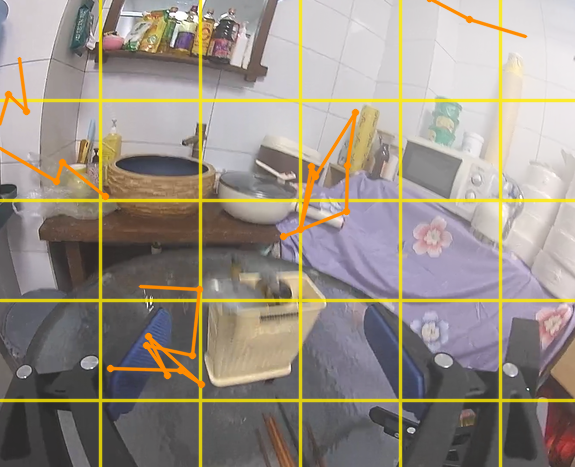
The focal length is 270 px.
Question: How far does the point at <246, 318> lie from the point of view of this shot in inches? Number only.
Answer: 11.4

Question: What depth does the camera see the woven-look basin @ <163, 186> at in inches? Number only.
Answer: 27.2

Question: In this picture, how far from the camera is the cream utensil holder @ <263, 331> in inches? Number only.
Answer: 12.4

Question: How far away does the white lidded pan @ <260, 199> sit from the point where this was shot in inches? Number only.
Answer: 33.1

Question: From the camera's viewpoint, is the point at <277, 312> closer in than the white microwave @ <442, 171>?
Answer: Yep.

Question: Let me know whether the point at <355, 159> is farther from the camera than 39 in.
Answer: Yep.

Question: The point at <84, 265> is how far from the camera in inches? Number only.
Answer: 26.3

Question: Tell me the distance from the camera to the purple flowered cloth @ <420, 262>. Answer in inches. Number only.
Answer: 35.0

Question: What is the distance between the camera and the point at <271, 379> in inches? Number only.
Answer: 15.0

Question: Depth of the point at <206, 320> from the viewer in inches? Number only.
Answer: 18.1

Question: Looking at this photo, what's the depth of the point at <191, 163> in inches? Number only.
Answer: 38.5

